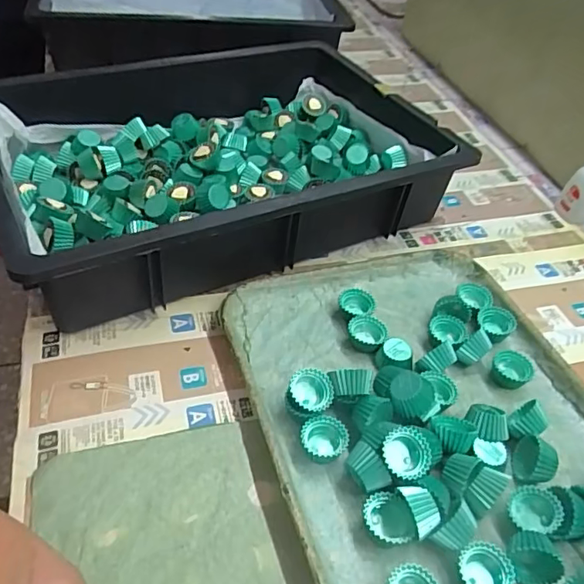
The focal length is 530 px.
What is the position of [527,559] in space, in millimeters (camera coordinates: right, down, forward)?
(148, 167, 334)

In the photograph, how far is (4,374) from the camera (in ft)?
4.273

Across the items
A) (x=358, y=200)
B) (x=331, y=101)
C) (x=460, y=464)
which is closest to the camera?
(x=460, y=464)

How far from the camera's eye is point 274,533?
1.118ft

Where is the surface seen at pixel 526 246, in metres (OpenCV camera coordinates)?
(0.261, -0.050, 0.595)

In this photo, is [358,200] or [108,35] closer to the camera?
[358,200]

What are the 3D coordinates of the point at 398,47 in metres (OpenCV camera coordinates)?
(0.198, -0.455, 0.996)

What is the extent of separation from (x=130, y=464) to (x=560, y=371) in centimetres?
34.4

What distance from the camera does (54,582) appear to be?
0.846 feet

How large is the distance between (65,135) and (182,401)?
367 mm

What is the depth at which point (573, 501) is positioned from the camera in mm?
345

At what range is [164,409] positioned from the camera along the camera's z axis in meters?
0.397

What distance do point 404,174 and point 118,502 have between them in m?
0.362

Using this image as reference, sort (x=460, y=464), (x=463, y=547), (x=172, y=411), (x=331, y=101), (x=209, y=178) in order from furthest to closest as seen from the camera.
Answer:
1. (x=331, y=101)
2. (x=209, y=178)
3. (x=172, y=411)
4. (x=460, y=464)
5. (x=463, y=547)

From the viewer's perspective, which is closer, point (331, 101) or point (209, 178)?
point (209, 178)

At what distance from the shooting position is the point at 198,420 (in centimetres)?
39.5

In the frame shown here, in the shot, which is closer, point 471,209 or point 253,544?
point 253,544

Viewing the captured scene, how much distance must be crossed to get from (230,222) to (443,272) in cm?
22.9

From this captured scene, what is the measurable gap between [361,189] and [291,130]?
218 mm

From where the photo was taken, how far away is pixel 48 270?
36.1cm

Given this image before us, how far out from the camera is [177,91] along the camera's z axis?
2.157ft

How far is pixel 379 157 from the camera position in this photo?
0.630 metres

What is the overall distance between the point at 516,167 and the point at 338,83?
0.867ft
